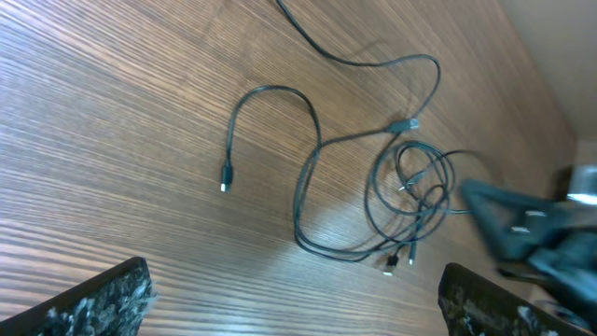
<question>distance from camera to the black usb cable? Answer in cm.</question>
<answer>45.7</answer>
